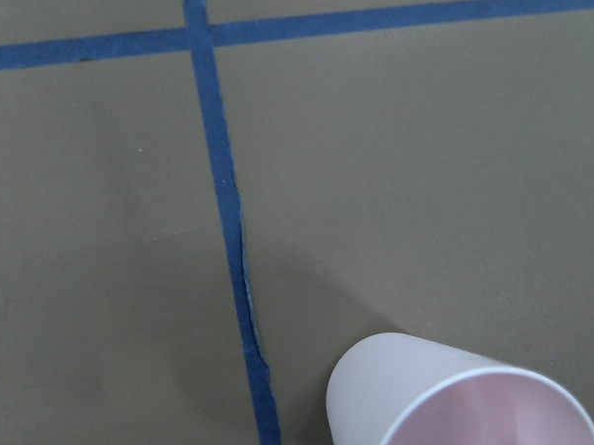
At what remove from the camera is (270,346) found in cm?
20.5

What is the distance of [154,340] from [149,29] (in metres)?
0.133

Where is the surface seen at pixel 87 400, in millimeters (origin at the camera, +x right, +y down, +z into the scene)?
(-88, 75, 192)

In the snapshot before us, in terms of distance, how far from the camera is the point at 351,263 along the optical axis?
0.211 m

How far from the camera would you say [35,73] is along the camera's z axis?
0.613ft

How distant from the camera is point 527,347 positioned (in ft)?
0.741

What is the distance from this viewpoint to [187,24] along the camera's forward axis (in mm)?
197

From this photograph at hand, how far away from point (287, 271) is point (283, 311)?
0.018 m

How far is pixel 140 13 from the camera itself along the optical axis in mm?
193

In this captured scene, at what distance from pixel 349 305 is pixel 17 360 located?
5.60 inches

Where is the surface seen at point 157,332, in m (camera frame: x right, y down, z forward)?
(-0.060, 0.047, 0.196)

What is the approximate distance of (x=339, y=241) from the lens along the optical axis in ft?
0.687

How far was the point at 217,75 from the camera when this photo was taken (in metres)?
0.199

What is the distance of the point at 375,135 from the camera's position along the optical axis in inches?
8.34

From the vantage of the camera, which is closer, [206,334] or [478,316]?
[206,334]

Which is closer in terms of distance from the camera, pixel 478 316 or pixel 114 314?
pixel 114 314

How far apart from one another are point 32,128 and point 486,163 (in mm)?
204

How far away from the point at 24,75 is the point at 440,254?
0.648 feet

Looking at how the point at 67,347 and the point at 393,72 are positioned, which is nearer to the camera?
the point at 67,347

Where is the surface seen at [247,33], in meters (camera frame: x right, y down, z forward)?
(-0.022, -0.083, 0.201)

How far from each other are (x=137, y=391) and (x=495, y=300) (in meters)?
0.171
